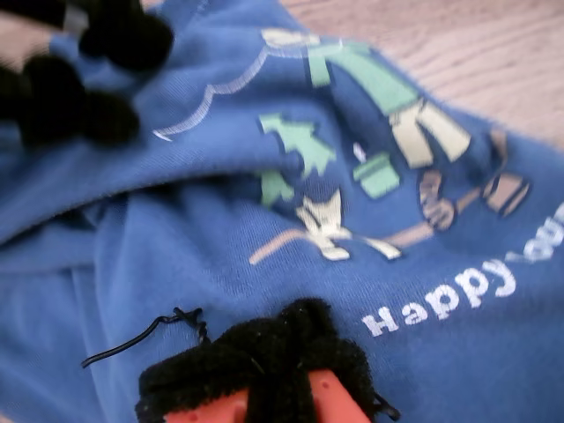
I want the one farther from the camera, the point at (14,330) or the point at (136,297).
=> point at (14,330)
I want the one farther from the camera, the point at (166,346) or the point at (256,85).
=> point at (256,85)
Looking at this photo, what's the depth of the point at (339,140) (metres)? Leave out the unit.
=> 0.139
The point at (398,179) — depth (metres)? Leave out the unit.
=> 0.136
What depth does the camera see the point at (460,200) at (metres)? Leave out the unit.
=> 0.130
Straight-line distance, the point at (166,346) to the point at (14,330) (metres)? Leave out the unit.
=> 0.103
Taking depth into account, what's the distance between the point at (256,85) and the point at (398,179) (metres)? Leave out the unit.
=> 0.078
